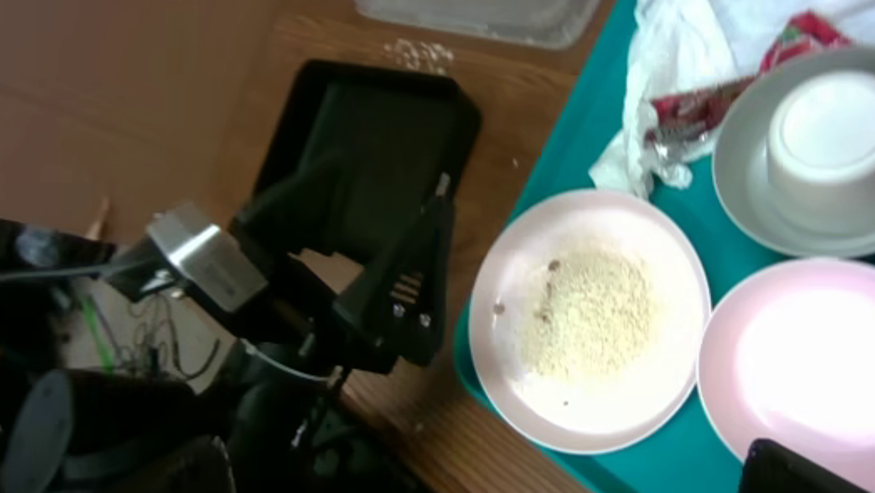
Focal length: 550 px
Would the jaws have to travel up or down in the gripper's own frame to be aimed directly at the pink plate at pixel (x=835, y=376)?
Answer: down
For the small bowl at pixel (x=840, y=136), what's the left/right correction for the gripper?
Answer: right: 16.6 cm
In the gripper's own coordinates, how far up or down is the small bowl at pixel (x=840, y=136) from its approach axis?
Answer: up: 2.2 cm
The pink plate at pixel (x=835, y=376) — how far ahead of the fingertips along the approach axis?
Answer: 18.1 cm
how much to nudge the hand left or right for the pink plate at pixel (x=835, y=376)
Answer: right: 19.8 cm
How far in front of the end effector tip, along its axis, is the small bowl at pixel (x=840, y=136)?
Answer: 18.4 cm
